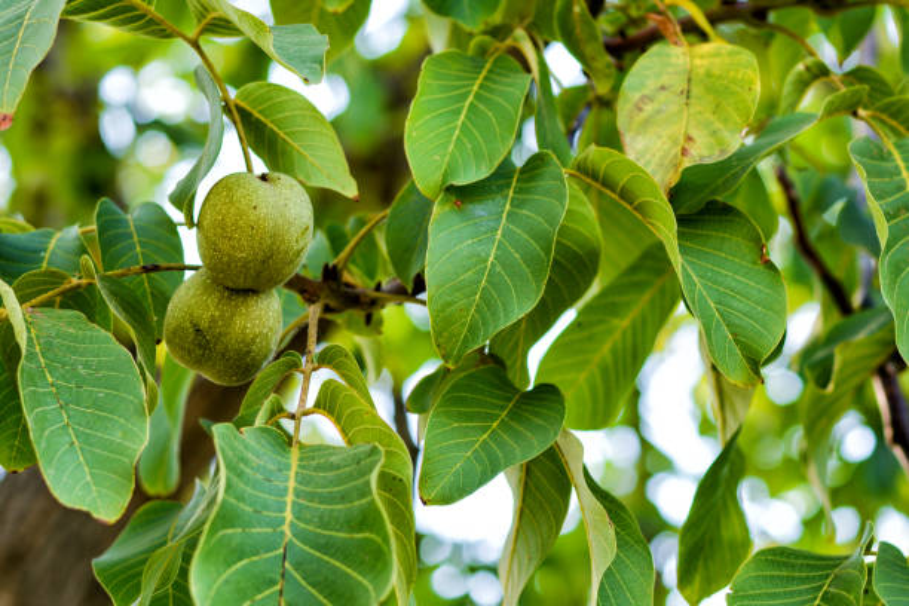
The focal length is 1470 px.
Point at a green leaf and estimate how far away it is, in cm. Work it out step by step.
Position in the image: (492, 253)
Opposite edges: (441, 355), (542, 152)
Apparent size = √((542 − 441)² + (355 − 152)²) = 227 px
Physical size ≈ 8.5 cm
Depth = focal length × physical size ÷ apparent size = 1470 × 8.5 ÷ 227 = 55.0 cm
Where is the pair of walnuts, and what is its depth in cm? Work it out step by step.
Position in the image: (239, 275)
Opposite edges: (207, 376), (274, 173)
Apparent size = √((274 − 207)² + (376 − 173)²) = 214 px
Physical size ≈ 8.6 cm
Depth = focal length × physical size ÷ apparent size = 1470 × 8.6 ÷ 214 = 59.1 cm
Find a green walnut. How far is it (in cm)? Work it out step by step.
Position in the image: (254, 229)
Opposite edges: (223, 284), (285, 176)
Apparent size = √((285 − 223)² + (284 − 176)²) = 125 px
Physical size ≈ 5.0 cm
Depth = focal length × physical size ÷ apparent size = 1470 × 5.0 ÷ 125 = 58.8 cm
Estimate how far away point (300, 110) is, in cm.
61.8
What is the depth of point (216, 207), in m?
0.589
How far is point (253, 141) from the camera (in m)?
0.639
